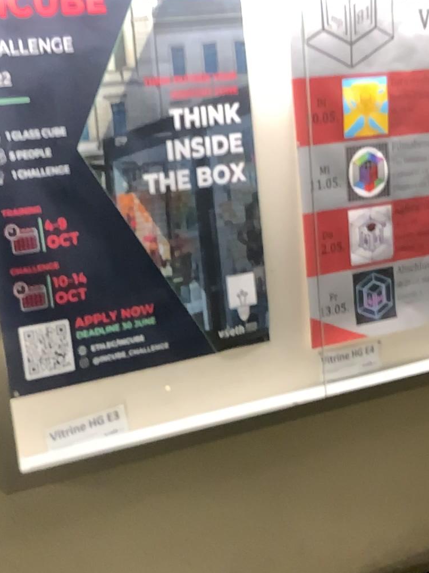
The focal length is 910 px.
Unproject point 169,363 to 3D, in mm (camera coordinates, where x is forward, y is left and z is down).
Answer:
(2638, 131, 224)

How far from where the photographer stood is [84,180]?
97.3 inches

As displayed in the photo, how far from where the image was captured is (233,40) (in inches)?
105

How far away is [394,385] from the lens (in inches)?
121

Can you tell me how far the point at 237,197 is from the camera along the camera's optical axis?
2.71 m

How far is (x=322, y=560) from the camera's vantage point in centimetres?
303

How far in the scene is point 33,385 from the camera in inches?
95.9

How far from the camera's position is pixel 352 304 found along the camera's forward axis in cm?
296

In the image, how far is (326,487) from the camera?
302 centimetres

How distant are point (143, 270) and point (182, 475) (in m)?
0.64

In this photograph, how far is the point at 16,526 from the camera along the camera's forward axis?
247 cm

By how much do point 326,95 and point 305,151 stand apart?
0.59ft

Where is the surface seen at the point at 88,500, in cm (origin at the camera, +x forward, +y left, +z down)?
(258, 36, 62)

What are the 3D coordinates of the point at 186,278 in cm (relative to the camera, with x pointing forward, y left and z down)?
(265, 8, -2)
